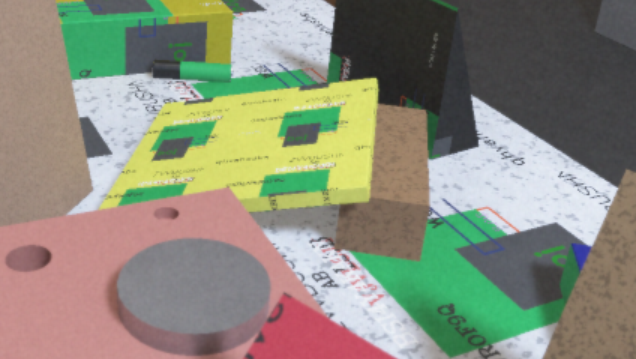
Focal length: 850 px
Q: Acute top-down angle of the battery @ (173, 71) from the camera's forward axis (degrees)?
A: ~82°
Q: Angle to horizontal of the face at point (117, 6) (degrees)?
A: ~0°
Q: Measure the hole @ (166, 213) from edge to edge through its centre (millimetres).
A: ~8 millimeters
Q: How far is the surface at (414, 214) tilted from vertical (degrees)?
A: ~0°
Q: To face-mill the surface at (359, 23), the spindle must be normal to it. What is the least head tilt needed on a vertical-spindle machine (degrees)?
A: ~90°
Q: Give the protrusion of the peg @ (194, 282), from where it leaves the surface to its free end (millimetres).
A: ~7 millimeters
